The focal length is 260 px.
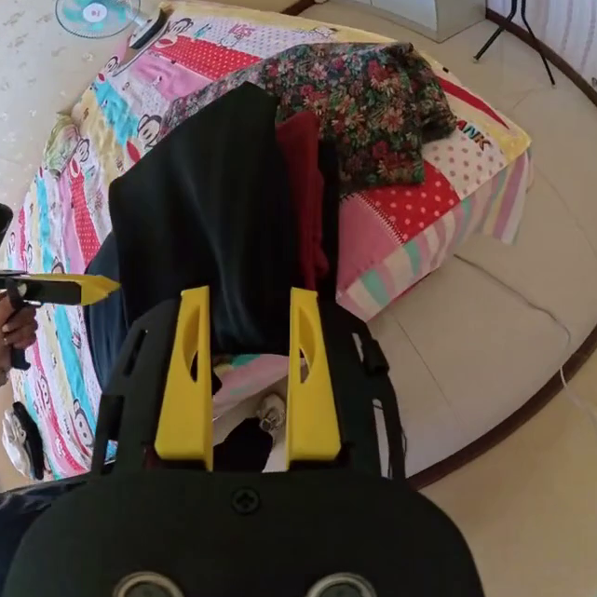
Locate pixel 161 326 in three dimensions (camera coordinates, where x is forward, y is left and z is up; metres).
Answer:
(0.087, 0.050, -0.011)

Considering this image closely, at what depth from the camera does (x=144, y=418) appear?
59 millimetres

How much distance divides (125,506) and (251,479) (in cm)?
2.8

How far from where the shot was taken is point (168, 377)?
0.234ft

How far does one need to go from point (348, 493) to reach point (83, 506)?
0.058m

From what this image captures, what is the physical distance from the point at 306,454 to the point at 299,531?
0.074 ft

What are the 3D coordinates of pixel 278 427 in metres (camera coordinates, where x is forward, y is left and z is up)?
(0.727, 0.046, -0.382)

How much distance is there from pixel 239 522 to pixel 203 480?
0.012 meters

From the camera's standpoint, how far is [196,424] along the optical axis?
0.061 metres

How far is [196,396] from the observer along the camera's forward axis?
0.068m

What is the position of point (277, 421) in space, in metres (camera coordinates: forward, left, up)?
(0.719, 0.052, -0.359)

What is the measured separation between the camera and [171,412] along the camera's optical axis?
63 mm

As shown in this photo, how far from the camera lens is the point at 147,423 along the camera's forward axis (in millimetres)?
58

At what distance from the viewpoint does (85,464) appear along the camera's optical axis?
0.452 meters

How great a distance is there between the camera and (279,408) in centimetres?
73.1

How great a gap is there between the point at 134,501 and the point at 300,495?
0.115 feet

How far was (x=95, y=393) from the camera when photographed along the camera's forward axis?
42.9 cm
